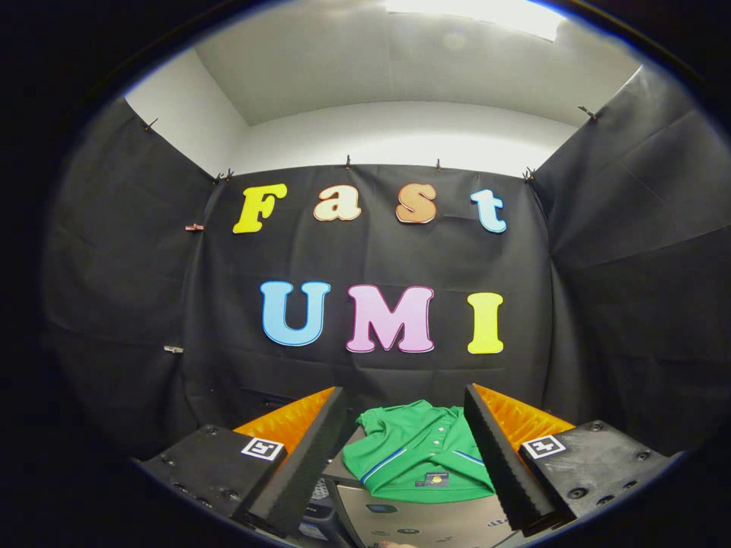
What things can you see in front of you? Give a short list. Green shirt, colorful letters, black curtains, clips
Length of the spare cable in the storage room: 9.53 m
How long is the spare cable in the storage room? The spare cable in the storage room is 9.53 m long.
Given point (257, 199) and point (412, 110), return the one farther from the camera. point (412, 110)
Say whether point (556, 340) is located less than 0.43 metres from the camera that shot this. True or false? False
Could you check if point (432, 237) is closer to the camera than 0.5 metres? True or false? False
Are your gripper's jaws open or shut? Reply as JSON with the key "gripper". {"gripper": "open"}
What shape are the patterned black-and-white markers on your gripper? Square
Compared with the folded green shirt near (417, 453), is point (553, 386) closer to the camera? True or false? False
